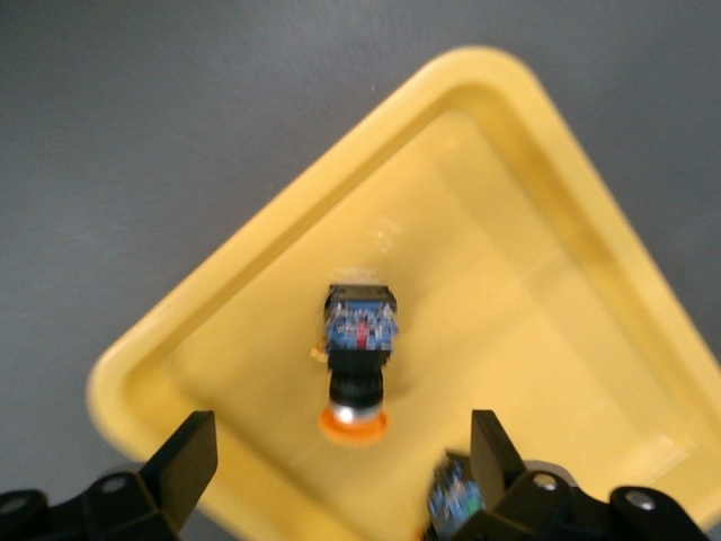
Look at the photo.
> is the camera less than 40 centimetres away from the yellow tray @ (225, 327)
Yes.
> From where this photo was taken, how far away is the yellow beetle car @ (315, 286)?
I don't see the yellow beetle car anywhere in the frame.
